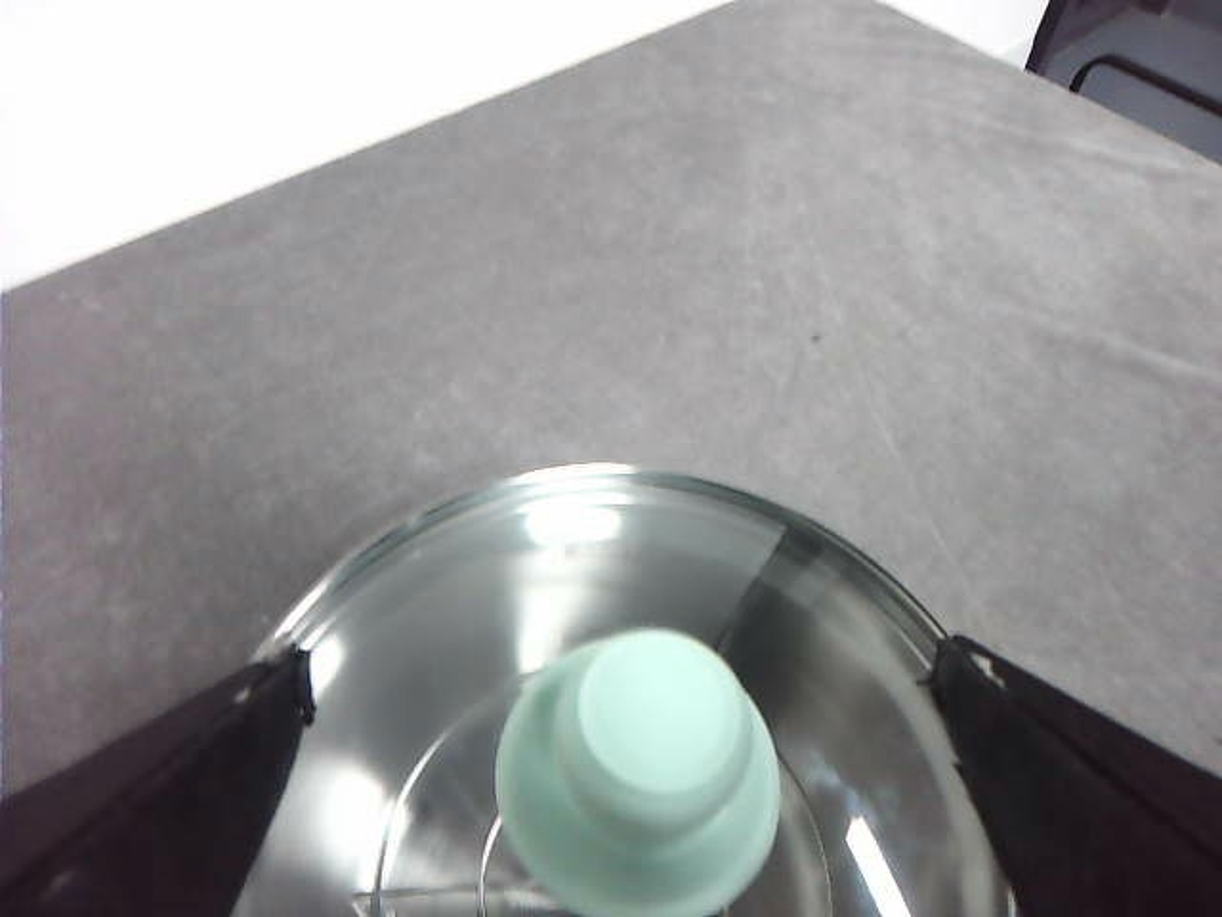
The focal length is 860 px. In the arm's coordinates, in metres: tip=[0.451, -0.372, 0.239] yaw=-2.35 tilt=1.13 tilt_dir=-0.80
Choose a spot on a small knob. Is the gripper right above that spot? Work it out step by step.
Small knob: pixel (638, 776)
Where the gripper would land: (628, 710)
Offset right in the picture ≈ 0.001 m
Offset up in the picture ≈ -0.008 m
Picture right, in the arm's axes = (cos(yaw), sin(yaw)) = (cos(-2.35), sin(-2.35)) = (-0.703, -0.711)
Picture up, in the arm's axes = (-sin(yaw), cos(yaw)) = (0.711, -0.703)
Move = offset right × picture right + offset up × picture up = 0.001 × (-0.703, -0.711) + (-0.008) × (0.711, -0.703) = (-0.006, 0.005) m
Goal = tip + move = (0.451, -0.372) + (-0.006, 0.005) = (0.445, -0.367) m
Length of the move = √((-0.006)² + 0.005²) = 0.008 m
Lined up (within 0.02 m)? 0.008 < 0.02, so yes
